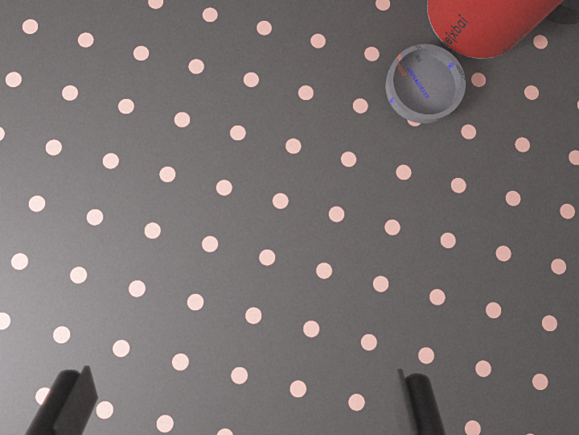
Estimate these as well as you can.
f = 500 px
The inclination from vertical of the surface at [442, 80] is 90°.
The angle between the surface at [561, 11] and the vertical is 0°.
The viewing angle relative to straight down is 7°.
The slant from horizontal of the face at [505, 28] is 90°.
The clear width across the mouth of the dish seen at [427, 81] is 2 inches.
